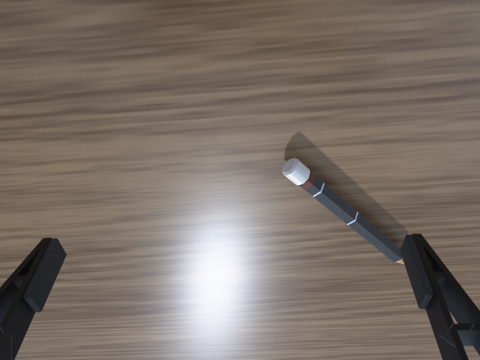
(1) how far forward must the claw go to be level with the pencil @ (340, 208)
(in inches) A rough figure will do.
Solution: 2
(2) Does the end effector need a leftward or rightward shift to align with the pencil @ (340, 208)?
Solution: right
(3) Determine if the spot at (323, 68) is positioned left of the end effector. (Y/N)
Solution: N.
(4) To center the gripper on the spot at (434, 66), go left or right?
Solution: right
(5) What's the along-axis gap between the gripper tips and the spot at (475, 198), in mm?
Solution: 62
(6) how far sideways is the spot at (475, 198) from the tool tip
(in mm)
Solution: right 117
